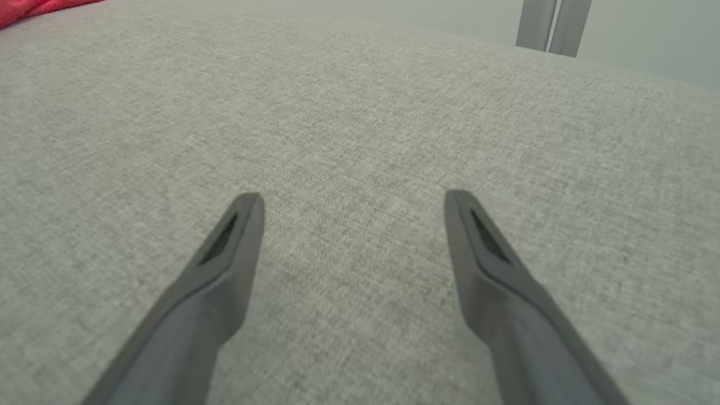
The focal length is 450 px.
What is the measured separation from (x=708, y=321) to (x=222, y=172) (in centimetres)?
13.1

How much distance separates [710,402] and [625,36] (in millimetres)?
523

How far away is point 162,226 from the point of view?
124 mm

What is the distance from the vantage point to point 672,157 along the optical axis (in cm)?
15.1

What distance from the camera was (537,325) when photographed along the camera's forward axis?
0.243 ft

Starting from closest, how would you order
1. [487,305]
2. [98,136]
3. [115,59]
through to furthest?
1. [487,305]
2. [98,136]
3. [115,59]

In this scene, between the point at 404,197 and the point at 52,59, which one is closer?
the point at 404,197

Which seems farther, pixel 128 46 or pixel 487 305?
pixel 128 46

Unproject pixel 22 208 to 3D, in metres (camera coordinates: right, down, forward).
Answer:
(-0.103, 0.002, 0.131)

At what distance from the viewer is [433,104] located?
18.0 centimetres

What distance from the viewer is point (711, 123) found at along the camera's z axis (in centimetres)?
17.4

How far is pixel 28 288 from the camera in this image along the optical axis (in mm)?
109

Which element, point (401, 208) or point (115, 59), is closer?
point (401, 208)

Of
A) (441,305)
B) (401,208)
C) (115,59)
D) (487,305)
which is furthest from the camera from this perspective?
(115,59)

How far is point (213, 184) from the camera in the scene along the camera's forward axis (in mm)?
138

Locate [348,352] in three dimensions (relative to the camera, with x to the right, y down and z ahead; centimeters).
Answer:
(-0.3, 3.1, 9.6)

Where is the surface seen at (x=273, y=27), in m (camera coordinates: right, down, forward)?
(-0.050, -0.102, 0.255)

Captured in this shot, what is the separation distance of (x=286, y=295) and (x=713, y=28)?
21.62 inches

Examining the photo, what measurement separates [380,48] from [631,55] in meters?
0.418

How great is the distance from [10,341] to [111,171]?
0.205 ft

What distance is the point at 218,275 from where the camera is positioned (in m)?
0.082

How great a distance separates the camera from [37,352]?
0.316 feet

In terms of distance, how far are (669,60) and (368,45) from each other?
428mm
